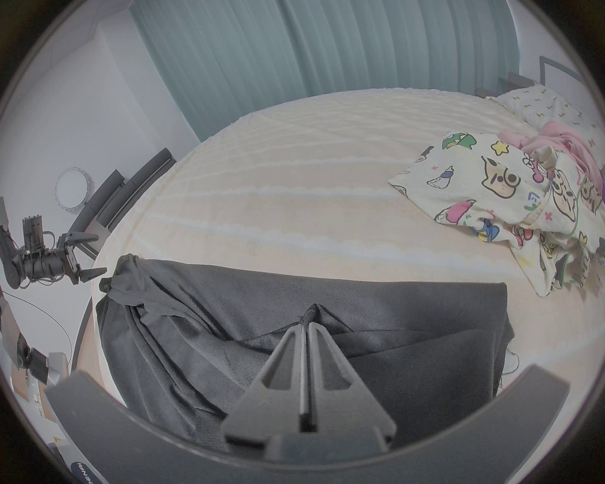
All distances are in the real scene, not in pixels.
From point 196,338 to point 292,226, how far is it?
0.144 metres

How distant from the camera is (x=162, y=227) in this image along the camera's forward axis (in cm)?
29.7

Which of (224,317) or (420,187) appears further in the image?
(420,187)

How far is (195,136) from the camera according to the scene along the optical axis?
1.811m

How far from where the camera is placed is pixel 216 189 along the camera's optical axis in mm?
302

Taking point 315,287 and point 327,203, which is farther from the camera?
point 327,203

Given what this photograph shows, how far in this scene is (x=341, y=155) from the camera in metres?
0.239

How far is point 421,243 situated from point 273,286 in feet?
0.432

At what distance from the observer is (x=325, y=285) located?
0.378ft

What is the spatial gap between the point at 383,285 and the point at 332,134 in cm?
32.9

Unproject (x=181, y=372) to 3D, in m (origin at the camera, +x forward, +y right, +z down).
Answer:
(0.106, -0.115, 0.123)

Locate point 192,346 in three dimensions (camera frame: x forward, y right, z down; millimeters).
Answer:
(113, -97, 92)

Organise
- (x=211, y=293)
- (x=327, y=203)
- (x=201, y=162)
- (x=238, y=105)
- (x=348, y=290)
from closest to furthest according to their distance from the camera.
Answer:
(x=348, y=290) → (x=211, y=293) → (x=327, y=203) → (x=201, y=162) → (x=238, y=105)

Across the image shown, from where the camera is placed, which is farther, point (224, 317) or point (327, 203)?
point (327, 203)

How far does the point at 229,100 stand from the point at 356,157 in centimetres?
197.8

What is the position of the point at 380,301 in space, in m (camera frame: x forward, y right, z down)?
(0.095, 0.050, 0.038)

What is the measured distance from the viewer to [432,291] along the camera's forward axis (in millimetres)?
86

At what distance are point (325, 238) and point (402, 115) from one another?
1.360 ft

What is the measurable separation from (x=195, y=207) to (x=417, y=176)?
1.225 ft

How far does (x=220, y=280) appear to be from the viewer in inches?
5.87

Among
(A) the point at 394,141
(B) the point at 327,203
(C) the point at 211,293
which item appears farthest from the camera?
(A) the point at 394,141

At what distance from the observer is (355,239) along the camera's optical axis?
0.479ft

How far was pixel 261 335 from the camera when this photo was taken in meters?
0.107
